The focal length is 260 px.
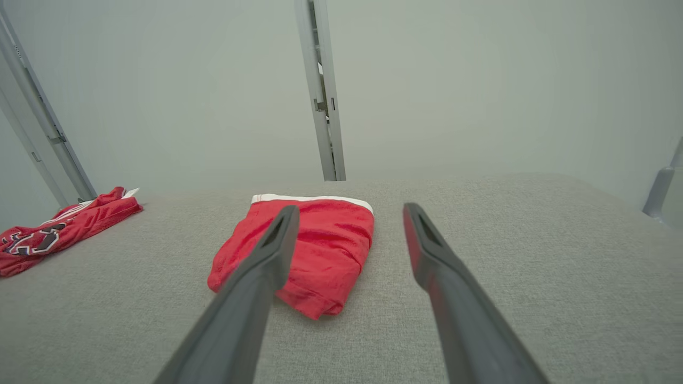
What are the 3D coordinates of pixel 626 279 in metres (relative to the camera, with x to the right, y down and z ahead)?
(0.281, 0.086, 0.247)

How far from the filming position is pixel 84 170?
1018 mm

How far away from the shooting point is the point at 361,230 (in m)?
0.311

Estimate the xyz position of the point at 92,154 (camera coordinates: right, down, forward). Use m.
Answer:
(-0.958, -0.149, 0.977)

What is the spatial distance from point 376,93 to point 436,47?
0.603ft

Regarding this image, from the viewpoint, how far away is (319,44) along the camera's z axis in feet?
2.302

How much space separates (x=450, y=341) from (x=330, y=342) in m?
0.192

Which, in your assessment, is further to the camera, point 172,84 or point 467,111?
point 172,84

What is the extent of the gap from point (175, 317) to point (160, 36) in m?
0.846

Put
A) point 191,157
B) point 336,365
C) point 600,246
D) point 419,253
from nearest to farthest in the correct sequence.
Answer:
point 419,253 < point 336,365 < point 600,246 < point 191,157

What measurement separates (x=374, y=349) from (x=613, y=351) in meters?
0.186

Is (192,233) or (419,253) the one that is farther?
(192,233)

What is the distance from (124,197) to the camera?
528 mm

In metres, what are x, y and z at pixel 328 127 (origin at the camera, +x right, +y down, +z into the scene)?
(-0.038, -0.198, 0.800)

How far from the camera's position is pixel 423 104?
72.7 cm

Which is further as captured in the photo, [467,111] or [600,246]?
[467,111]

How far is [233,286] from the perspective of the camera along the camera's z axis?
7.1cm

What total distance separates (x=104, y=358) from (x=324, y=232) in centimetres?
24.3

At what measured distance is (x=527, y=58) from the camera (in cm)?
64.3

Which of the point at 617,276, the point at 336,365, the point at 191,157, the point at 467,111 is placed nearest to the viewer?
the point at 336,365

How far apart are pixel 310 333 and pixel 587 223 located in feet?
1.208

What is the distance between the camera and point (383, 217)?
38.2 centimetres

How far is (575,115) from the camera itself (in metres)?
0.680
